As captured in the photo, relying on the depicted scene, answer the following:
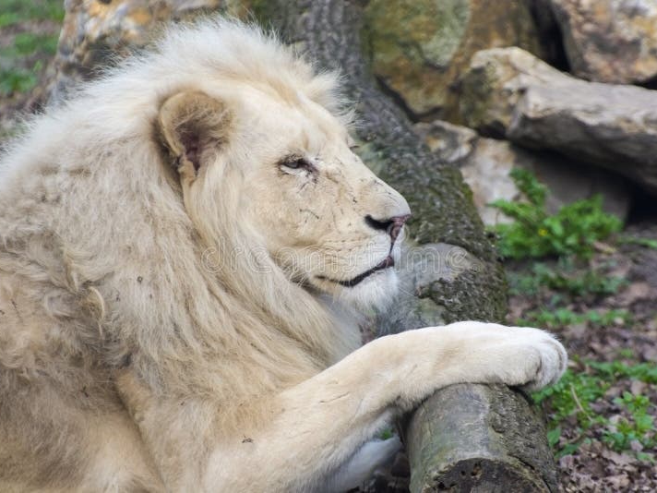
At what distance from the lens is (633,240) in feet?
49.5

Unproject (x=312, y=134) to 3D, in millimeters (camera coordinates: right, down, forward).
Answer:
(-61, -424, 6950)

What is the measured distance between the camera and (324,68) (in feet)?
39.1

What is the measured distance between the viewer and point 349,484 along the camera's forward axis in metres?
7.84

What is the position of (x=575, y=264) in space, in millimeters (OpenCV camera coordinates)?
(1983, 145, 14745)

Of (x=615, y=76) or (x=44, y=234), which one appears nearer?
(x=44, y=234)

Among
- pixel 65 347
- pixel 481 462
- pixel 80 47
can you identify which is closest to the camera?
pixel 481 462

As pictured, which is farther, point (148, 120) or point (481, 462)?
point (148, 120)

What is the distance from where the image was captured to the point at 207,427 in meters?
6.11

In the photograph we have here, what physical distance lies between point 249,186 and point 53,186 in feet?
2.33

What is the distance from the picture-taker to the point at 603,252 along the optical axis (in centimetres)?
1491

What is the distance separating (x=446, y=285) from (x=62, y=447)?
239 centimetres

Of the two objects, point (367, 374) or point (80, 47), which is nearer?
point (367, 374)

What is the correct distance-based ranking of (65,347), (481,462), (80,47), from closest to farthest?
(481,462)
(65,347)
(80,47)

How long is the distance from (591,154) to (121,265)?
9.56 m

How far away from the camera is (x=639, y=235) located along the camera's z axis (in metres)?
15.5

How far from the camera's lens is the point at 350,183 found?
22.4 ft

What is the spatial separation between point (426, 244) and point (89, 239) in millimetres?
3082

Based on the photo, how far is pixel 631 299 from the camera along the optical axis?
44.3 feet

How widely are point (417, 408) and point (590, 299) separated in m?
7.81

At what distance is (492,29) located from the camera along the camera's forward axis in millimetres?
17303

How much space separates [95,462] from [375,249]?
4.12 feet

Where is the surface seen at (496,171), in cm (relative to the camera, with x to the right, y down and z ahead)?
(149, -66, 1623)
